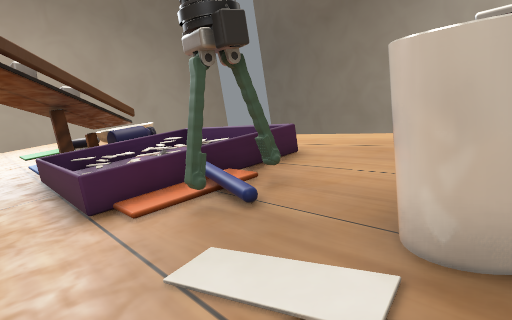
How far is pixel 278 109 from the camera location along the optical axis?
5.415 meters

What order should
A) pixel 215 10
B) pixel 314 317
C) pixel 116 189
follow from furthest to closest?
pixel 116 189
pixel 215 10
pixel 314 317

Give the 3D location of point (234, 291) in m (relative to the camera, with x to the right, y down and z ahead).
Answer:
(-0.013, 0.077, 0.204)

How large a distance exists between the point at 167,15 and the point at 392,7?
2583 mm

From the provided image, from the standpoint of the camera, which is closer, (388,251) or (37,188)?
(388,251)

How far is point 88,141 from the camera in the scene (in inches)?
50.62

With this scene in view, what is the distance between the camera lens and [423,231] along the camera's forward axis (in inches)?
8.21

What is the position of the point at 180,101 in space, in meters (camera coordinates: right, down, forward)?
(-0.954, -0.739, 4.430)

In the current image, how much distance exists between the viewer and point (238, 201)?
0.389 meters

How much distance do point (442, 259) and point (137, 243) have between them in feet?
0.787

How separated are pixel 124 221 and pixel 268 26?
520.2 cm

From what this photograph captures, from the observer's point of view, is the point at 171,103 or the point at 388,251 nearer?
the point at 388,251

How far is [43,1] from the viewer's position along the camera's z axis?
11.398 ft

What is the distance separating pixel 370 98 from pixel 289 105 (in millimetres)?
1377

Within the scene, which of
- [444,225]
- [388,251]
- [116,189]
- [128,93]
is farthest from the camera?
[128,93]

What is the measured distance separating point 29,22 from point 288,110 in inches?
130.42

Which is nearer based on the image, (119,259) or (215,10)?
(119,259)

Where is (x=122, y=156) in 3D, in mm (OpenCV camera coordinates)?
(-321, -8, 842)

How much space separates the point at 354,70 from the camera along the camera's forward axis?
4206mm

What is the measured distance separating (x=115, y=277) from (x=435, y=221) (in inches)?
8.51

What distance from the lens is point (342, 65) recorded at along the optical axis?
4.321 m

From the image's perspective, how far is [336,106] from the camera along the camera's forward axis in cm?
453.9

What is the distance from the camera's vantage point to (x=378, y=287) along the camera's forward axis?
18.6cm
